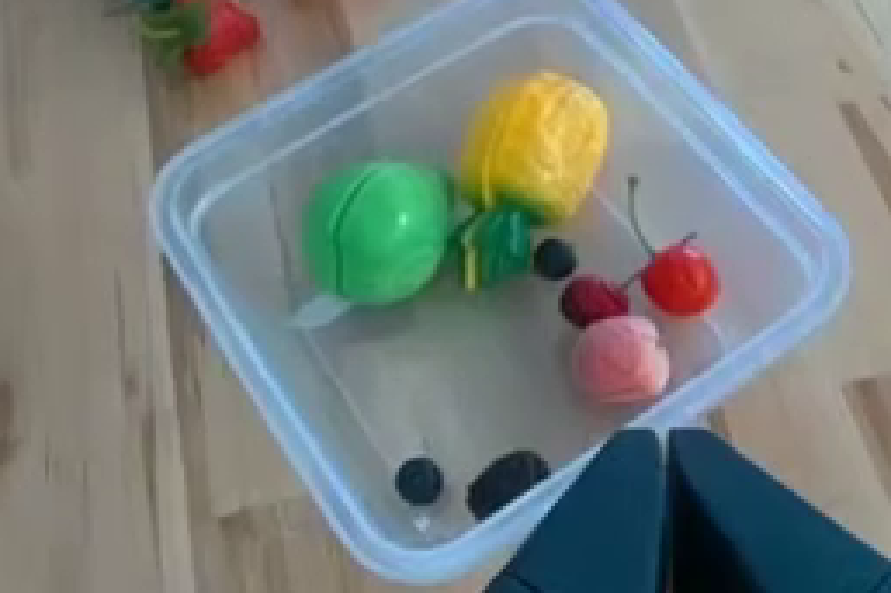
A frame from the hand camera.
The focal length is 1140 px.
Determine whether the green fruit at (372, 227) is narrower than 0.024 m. no
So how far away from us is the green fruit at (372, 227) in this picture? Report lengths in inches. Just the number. 15.1
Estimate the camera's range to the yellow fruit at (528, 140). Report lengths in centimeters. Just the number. 39.1
